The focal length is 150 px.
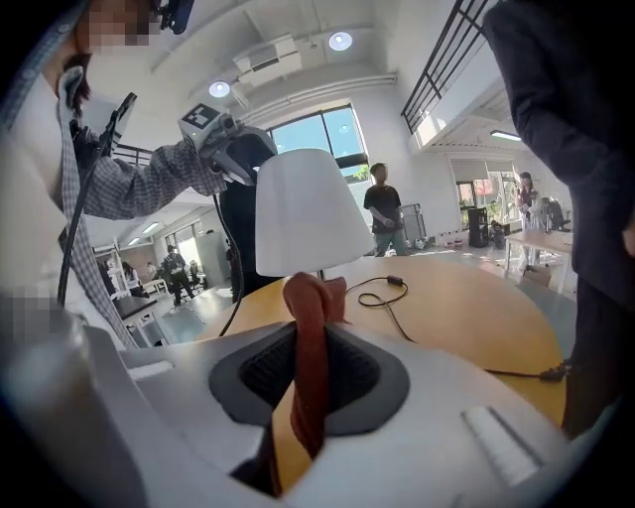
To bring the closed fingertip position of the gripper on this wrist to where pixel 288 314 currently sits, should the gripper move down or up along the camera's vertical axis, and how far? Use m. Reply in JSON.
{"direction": "down", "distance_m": 0.140}

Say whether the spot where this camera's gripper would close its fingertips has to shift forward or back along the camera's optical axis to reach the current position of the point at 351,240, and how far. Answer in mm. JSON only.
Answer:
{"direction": "forward", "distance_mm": 72}

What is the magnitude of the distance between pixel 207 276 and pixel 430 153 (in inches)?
275.99

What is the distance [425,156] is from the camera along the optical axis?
9.189 feet

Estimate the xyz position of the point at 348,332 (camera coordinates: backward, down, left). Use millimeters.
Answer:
(-85, 52, -20)

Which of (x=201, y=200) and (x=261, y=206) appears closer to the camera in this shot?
(x=261, y=206)

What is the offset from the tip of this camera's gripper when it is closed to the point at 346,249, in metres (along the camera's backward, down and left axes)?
(-0.068, -0.054, -0.044)

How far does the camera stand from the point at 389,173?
121.58 inches

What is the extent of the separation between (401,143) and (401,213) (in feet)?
5.778

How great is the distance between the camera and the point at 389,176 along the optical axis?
122.22 inches

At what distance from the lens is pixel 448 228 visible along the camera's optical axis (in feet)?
9.815

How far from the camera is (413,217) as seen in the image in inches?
123.02

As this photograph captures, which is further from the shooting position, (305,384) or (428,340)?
(428,340)

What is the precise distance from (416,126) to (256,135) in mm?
4286

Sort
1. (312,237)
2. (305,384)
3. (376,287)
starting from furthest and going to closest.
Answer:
(376,287), (312,237), (305,384)

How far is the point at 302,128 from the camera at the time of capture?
3465mm

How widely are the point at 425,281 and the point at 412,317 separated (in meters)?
0.195

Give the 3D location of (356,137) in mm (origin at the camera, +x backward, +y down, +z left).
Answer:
(-3300, -2952, -1067)

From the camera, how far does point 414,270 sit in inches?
20.12

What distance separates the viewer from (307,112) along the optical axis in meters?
3.267

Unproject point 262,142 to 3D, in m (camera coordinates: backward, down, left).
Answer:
(-0.222, -0.190, 0.094)

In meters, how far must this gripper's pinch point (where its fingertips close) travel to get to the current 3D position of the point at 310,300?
0.020

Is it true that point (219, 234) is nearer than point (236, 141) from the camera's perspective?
No

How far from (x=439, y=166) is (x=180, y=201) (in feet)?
20.532

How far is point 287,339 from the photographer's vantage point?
0.083 meters

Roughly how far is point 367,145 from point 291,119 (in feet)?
7.625

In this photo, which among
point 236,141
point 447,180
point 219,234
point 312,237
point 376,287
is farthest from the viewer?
point 219,234
